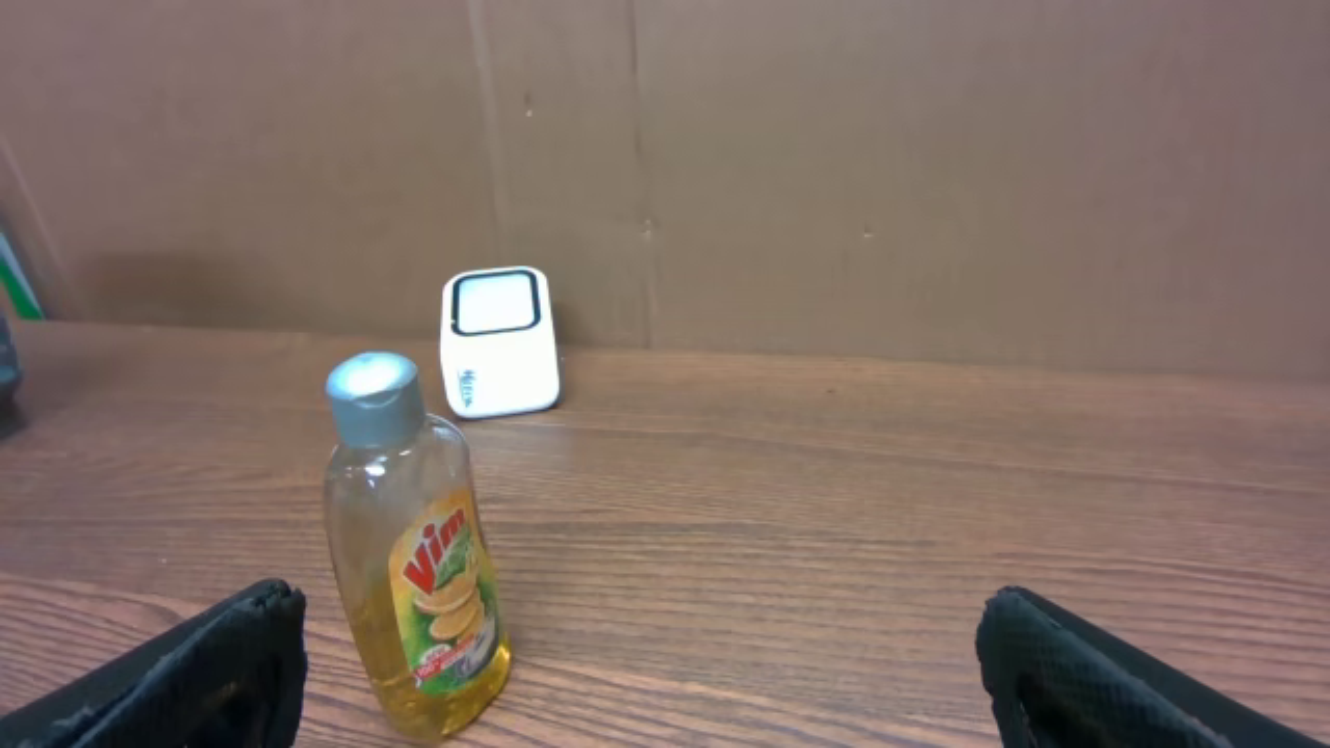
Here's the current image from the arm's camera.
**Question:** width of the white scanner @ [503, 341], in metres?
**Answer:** 0.090 m

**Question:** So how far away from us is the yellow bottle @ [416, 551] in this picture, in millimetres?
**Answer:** Estimated at 250 mm.

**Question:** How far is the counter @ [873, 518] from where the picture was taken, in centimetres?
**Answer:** Around 40.6 cm.

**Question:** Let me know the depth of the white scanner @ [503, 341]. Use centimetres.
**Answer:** Maybe 52.8 cm.

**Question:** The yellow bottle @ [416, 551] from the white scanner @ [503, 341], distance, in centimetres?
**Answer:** ~29.4 cm

